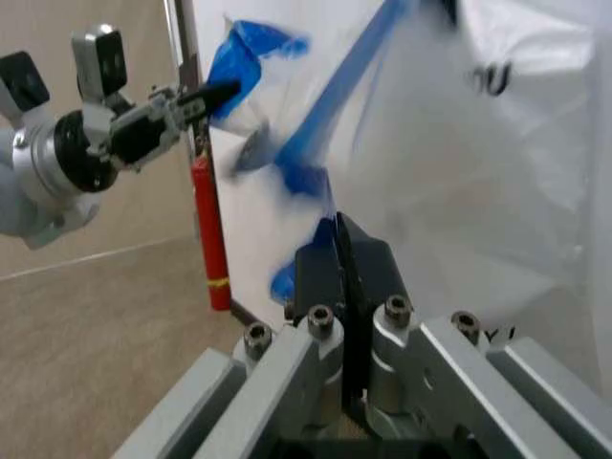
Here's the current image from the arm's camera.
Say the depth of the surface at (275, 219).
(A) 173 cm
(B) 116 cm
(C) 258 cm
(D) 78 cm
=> (D)
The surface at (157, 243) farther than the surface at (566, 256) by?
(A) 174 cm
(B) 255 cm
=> (A)
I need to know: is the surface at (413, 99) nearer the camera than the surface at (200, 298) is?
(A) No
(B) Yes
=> (B)
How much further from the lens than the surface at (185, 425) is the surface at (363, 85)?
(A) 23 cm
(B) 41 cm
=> (B)
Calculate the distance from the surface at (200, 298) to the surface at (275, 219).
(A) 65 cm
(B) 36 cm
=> (A)
